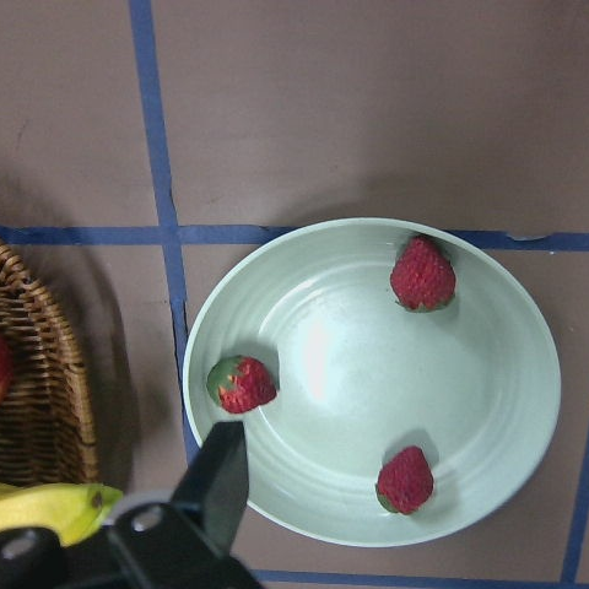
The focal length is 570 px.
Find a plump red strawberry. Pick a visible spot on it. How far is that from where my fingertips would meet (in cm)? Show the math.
Where the fingertips would meet: pixel (417, 432), depth ≈ 15.9 cm
Plump red strawberry: pixel (422, 279), depth ≈ 26.9 cm
Ahead = object depth - fingertip depth = 26.9 - 15.9 = 11.0 cm
Right of the fingertips ≈ 1.0 cm
Down from the fingertips ≈ -4.5 cm
Straight-line distance = √(ahead² + right² + down²) = √(11.0² + 1.0² + (-4.5)²) = 11.9 cm
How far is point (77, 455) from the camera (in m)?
0.315
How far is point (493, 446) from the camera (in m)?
0.323
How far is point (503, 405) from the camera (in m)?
0.316
